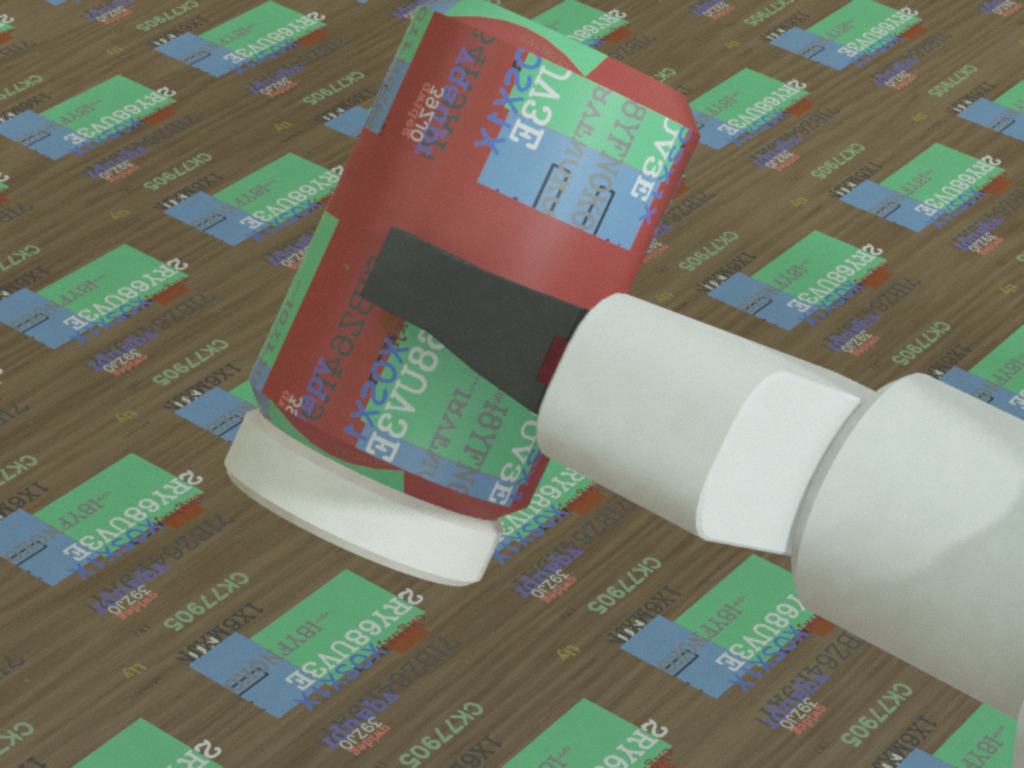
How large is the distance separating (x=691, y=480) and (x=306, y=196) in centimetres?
161.8

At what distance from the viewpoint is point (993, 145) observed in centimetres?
219.4

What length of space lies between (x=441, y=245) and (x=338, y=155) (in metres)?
1.596

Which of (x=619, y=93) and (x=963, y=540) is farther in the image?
(x=619, y=93)

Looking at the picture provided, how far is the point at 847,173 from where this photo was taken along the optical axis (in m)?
2.143

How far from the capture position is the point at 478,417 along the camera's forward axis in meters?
0.540

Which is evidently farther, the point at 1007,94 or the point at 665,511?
the point at 1007,94

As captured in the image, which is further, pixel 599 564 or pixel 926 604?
pixel 599 564

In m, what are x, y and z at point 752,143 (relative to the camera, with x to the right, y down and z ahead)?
(0.192, -0.192, 2.173)

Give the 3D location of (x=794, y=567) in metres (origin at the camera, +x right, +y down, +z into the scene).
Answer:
(0.053, 0.034, 0.509)

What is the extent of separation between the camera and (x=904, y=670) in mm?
1649

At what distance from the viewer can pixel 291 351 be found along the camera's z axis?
548 millimetres

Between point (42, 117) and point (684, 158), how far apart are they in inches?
64.78

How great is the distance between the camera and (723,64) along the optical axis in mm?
2281

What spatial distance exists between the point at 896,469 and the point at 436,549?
0.101 meters

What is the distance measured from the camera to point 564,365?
47.8cm

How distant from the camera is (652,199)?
0.548 m
